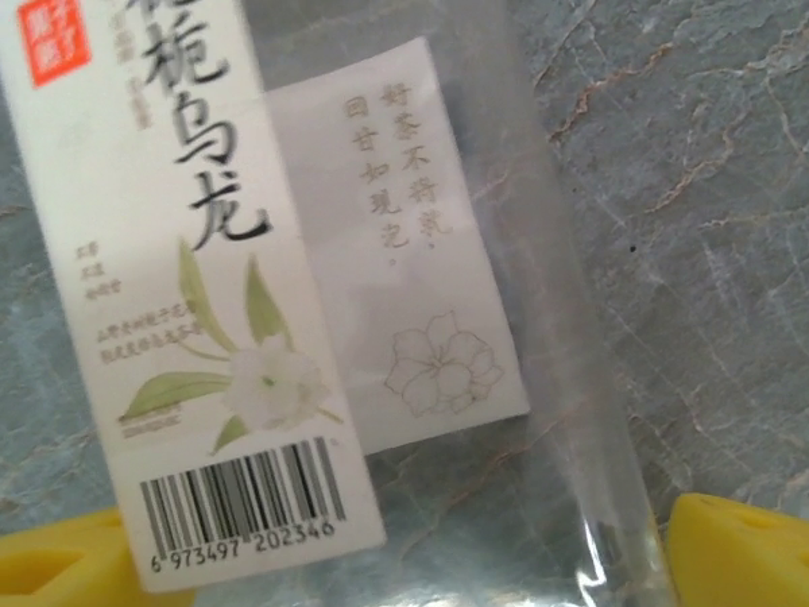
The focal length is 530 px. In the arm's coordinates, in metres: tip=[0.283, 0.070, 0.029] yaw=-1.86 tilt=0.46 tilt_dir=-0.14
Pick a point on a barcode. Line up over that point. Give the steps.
Barcode: pixel (274, 488)
Going straight down, the gripper lands at: (445, 487)
Offset right in the image: about -0.016 m
Offset up in the image: about 0.015 m
Image right, in the arm's axes = (cos(yaw), sin(yaw)) = (cos(-1.86), sin(-1.86)) = (-0.285, -0.958)
Image up, in the arm's axes = (-sin(yaw), cos(yaw)) = (0.958, -0.285)
Move = offset right * image right + offset up * image up = -0.016 * (-0.285, -0.958) + 0.015 * (0.958, -0.285) = (0.019, 0.011) m
New position = tip + move = (0.283, 0.070) + (0.019, 0.011) = (0.302, 0.081) m
Length of the move = sqrt(0.019^2 + 0.011^2) = 0.022 m
Already lined up (within 0.02 m)? 0.022 >= 0.02, so no
